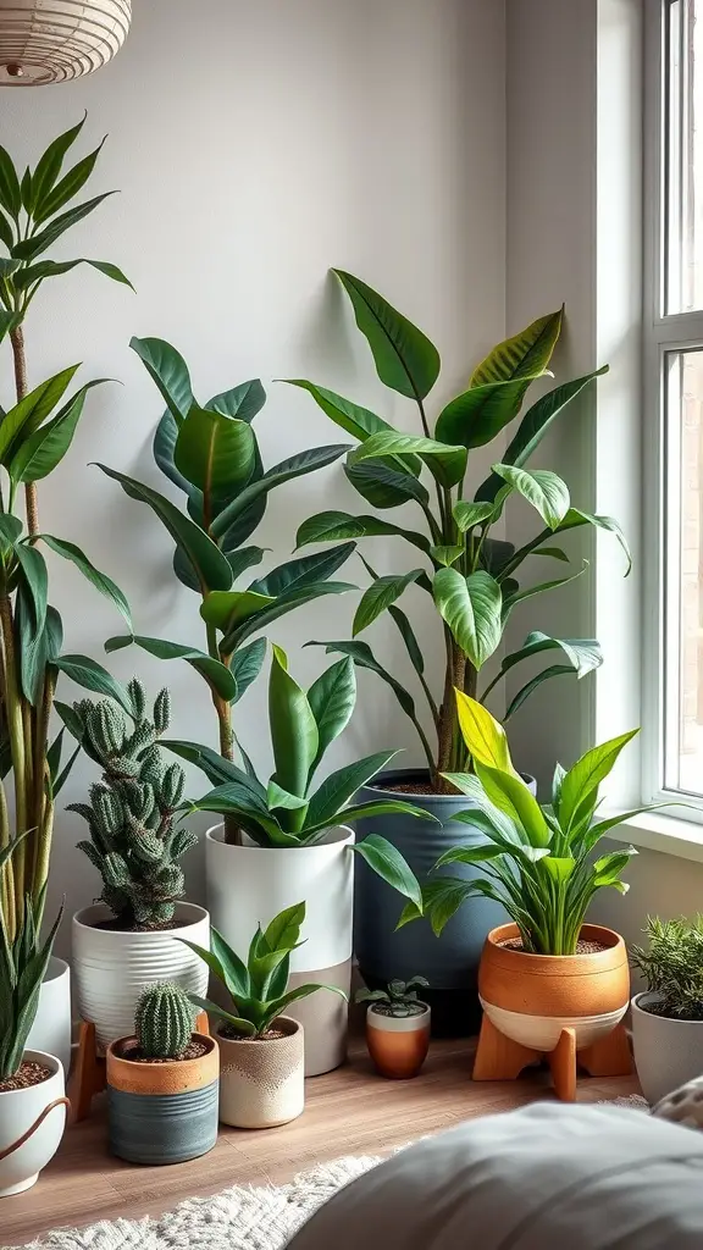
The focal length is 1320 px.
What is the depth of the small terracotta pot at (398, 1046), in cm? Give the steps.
Edge pixels: (397, 1013), (397, 1079)
Actual span ~ 13.4 cm
Span in the image = 1079 - 1013 = 66 px
Depth = focal length * actual span / span in the image = 1320 * 13.4 / 66 = 268.0 cm
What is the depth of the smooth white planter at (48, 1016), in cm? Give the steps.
Edge pixels: (52, 957), (67, 1075)
Actual span ~ 22.0 cm
Span in the image = sqrt((67 - 52)**2 + (1075 - 957)**2) = 119 px
Depth = focal length * actual span / span in the image = 1320 * 22.0 / 119 = 244.0 cm
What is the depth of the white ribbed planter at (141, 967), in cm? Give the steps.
Edge pixels: (103, 904), (103, 1049)
Actual span ~ 27.2 cm
Span in the image = 1049 - 904 = 145 px
Depth = focal length * actual span / span in the image = 1320 * 27.2 / 145 = 247.6 cm
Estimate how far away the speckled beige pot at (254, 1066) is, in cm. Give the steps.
Edge pixels: (277, 1018), (277, 1127)
Actual span ~ 20.1 cm
Span in the image = 1127 - 1018 = 109 px
Depth = focal length * actual span / span in the image = 1320 * 20.1 / 109 = 243.4 cm
